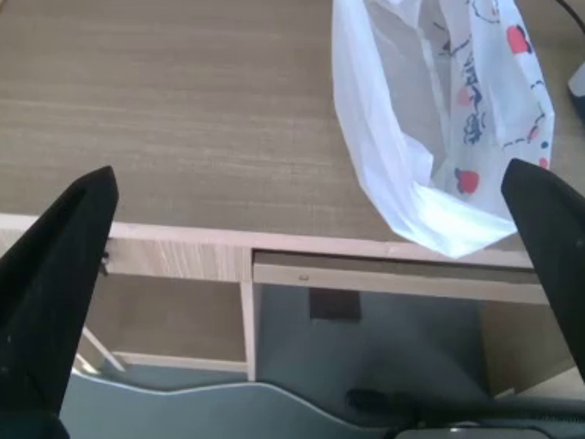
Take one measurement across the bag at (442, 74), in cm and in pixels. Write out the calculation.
Physical span ≈ 17.0 cm
Edges: (334, 107), (531, 47)
Span in the image = sqrt((531 - 334)^2 + (107 - 47)^2) = 206 px
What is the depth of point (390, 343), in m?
1.08
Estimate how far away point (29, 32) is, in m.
0.56
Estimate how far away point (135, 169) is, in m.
0.46
